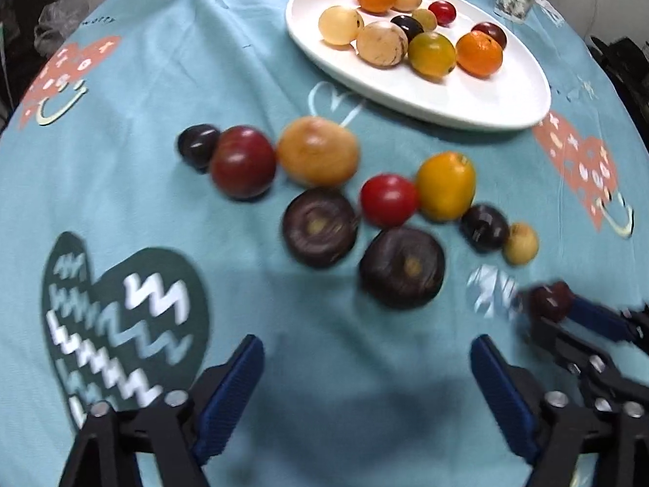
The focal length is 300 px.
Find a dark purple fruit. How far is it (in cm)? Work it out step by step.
Location: (403, 264)
Endpoints: (366, 249), (441, 286)
Apparent size = √((441 − 366)² + (286 − 249)²) = 84 px
True size ≈ 4.3 cm
Depth = focal length × true size / apparent size = 300 × 4.3 / 84 = 15.4 cm
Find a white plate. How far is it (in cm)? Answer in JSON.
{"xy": [514, 99], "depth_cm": 22.9}
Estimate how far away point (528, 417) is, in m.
0.066
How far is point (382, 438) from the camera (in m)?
0.135
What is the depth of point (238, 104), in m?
0.174
